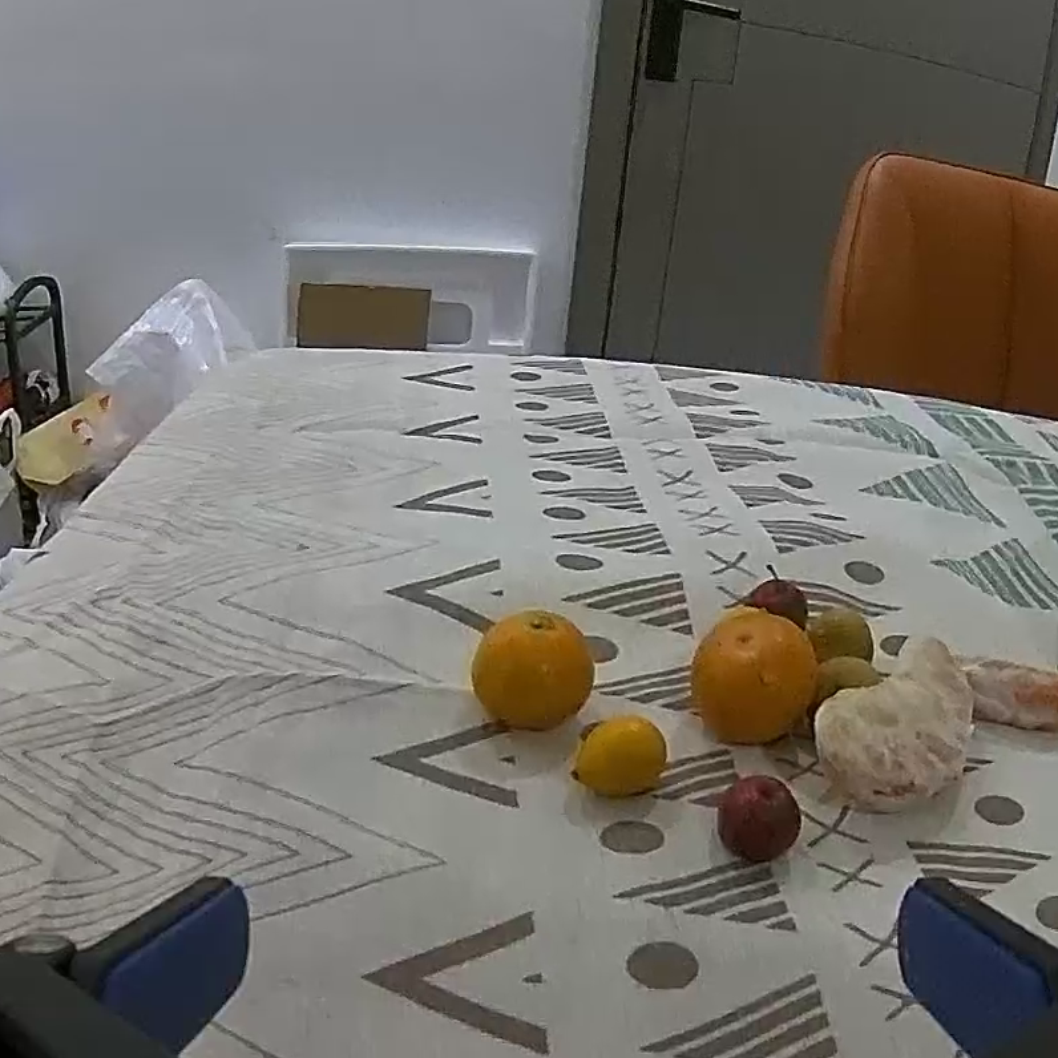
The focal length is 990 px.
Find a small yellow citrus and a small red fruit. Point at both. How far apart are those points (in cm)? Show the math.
Small yellow citrus: pixel (621, 756), depth ≈ 29.5 cm
Small red fruit: pixel (760, 822), depth ≈ 27.9 cm
Offset in the image plane ≈ 4.3 cm
Depth offset = 29.5 - 27.9 = 1.6 cm
Distance = √(offset in the image plane² + depth offset²) = √(4.3² + 1.6²) = 4.6 cm
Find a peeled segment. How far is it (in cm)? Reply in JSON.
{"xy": [893, 744], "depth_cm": 29.8}
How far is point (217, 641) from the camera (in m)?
0.342
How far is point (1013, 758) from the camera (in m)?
0.335
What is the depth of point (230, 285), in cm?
171.9
